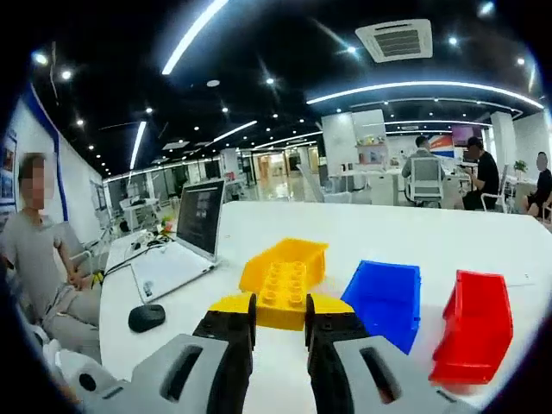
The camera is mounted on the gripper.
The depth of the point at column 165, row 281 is 15.9 inches.
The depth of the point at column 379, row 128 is 126.3 inches.
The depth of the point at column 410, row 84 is 86.7 inches.
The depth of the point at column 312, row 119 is 180.6 inches.
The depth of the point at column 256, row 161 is 187.6 inches.
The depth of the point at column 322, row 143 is 181.5 inches.
